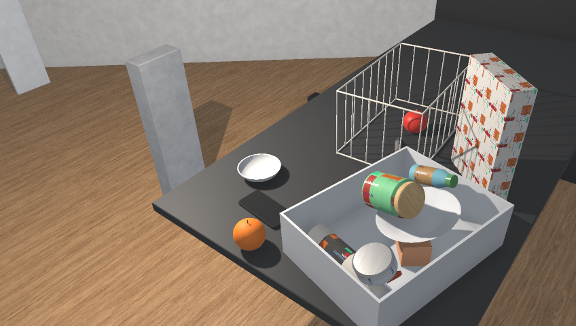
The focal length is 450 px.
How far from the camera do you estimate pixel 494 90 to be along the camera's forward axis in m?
1.028

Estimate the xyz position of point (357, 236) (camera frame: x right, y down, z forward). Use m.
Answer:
(0.165, 0.175, 1.078)

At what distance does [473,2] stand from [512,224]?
4.650 ft

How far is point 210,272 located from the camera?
1.913 metres

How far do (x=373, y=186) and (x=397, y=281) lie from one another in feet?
0.680

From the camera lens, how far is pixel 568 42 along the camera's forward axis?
6.359 feet

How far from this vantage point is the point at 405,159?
1.182 metres

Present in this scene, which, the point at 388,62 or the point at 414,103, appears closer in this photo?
the point at 414,103

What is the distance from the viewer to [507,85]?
97.9 cm

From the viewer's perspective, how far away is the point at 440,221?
976mm

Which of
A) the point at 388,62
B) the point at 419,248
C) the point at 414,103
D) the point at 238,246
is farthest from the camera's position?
the point at 388,62

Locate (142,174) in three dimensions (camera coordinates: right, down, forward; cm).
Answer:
(-80.6, 6.2, 251.4)

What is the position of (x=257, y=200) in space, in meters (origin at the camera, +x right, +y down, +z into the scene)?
(-0.080, 0.099, 1.199)

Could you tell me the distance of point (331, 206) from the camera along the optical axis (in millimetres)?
1080

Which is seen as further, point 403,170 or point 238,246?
point 403,170

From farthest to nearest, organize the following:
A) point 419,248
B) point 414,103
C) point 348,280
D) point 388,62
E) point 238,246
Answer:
point 388,62
point 414,103
point 238,246
point 419,248
point 348,280

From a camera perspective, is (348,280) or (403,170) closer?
(348,280)

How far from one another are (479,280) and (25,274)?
1854 mm

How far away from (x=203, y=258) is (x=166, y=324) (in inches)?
13.41

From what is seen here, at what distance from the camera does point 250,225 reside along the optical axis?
3.397ft

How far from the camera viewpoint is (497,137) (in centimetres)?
103.5

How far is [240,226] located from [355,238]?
0.272 m

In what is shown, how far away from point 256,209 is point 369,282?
39.5 centimetres
